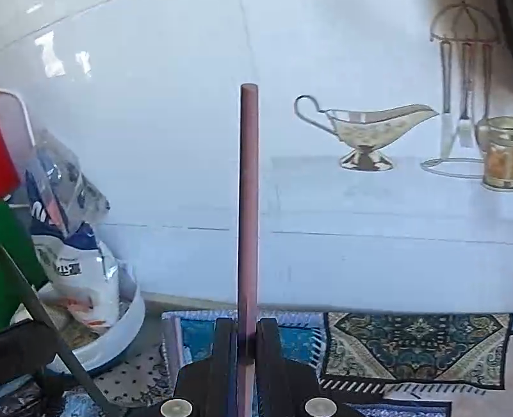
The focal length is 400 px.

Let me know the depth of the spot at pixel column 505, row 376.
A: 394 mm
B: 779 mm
A
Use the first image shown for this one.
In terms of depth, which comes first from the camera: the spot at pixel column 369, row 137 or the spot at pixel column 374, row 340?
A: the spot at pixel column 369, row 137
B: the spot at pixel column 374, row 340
A
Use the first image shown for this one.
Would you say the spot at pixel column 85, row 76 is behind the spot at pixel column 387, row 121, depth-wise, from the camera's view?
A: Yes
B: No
A
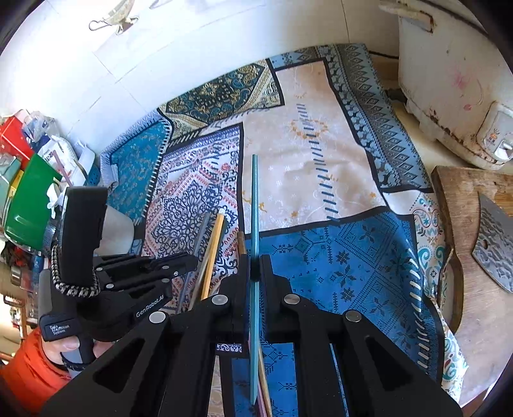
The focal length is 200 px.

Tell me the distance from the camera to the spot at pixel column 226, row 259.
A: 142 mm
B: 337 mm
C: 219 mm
C
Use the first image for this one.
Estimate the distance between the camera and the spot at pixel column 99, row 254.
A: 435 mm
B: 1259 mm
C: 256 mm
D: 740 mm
A
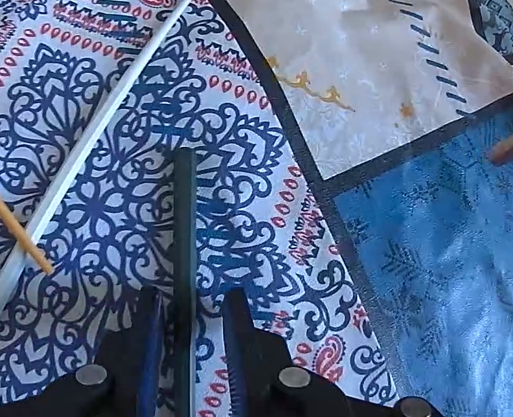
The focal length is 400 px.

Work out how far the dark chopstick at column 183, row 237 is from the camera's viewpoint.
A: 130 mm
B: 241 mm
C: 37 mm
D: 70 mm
A
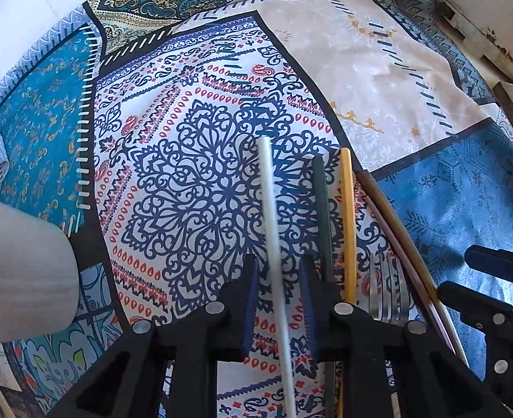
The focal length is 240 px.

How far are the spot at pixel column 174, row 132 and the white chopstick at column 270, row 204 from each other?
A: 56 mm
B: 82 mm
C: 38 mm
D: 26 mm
B
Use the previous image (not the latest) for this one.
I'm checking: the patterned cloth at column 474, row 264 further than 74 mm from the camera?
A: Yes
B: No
A
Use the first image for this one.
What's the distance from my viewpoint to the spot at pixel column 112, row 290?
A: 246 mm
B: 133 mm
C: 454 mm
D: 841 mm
C
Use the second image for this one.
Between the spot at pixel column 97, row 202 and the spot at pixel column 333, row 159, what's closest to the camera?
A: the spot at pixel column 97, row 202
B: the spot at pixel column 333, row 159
A
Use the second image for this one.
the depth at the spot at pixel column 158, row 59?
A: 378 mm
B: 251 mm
B
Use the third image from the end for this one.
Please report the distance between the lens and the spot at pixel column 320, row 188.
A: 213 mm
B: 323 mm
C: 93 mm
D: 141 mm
A
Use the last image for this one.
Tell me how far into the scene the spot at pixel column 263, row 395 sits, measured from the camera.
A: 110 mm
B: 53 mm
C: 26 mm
A
